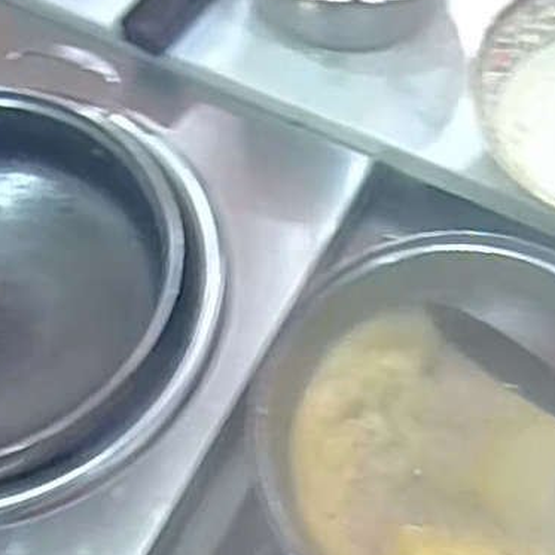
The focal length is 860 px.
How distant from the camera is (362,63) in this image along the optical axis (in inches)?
26.77

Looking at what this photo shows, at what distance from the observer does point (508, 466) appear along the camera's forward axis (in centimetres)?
56.0

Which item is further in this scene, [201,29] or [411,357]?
[201,29]

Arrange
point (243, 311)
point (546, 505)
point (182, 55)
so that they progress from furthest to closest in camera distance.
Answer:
1. point (182, 55)
2. point (243, 311)
3. point (546, 505)

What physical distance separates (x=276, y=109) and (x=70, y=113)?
154 mm

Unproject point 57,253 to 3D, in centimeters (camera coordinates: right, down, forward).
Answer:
(-16.8, -1.6, 67.4)

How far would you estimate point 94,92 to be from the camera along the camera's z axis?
66.4cm

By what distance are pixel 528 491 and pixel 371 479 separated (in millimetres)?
106

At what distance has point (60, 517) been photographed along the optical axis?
1.781ft

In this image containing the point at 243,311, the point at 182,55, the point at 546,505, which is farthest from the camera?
the point at 182,55

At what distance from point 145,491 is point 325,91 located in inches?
13.05

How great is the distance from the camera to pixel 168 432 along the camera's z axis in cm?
56.5

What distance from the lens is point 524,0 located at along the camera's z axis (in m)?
0.605

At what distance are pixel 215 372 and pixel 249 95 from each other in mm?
231

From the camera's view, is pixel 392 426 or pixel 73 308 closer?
pixel 392 426

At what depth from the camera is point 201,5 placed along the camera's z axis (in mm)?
707

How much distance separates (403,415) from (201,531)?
6.30 inches

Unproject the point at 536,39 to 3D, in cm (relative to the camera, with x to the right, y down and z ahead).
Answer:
(18.4, -16.7, 61.5)

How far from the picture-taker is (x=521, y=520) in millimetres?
542

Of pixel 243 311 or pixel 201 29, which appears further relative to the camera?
pixel 201 29

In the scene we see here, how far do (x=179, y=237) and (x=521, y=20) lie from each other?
28.0 cm

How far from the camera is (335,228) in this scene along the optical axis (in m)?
0.648

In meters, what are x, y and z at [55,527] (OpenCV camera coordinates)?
(-0.140, 0.159, 0.540)
